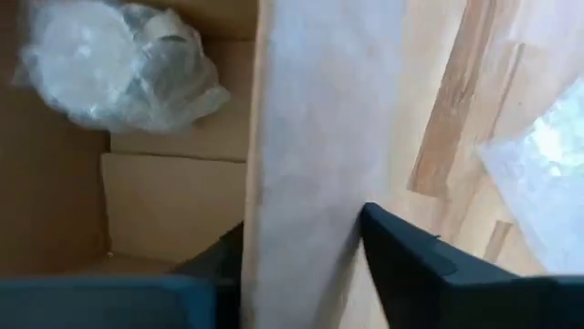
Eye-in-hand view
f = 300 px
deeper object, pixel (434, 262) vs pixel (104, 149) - pixel (104, 149)
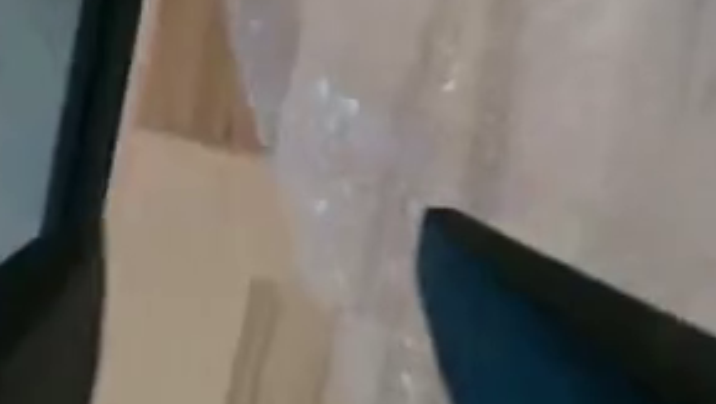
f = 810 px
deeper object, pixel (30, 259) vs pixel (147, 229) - pixel (147, 229)
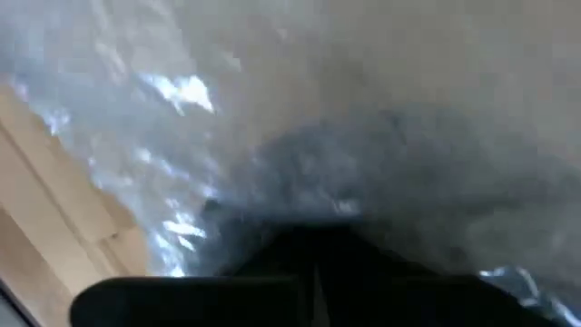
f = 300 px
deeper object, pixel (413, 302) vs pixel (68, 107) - pixel (68, 107)
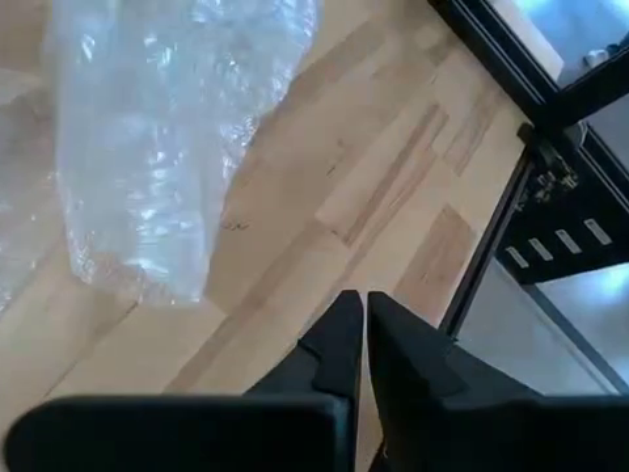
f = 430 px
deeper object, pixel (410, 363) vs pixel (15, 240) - pixel (15, 240)
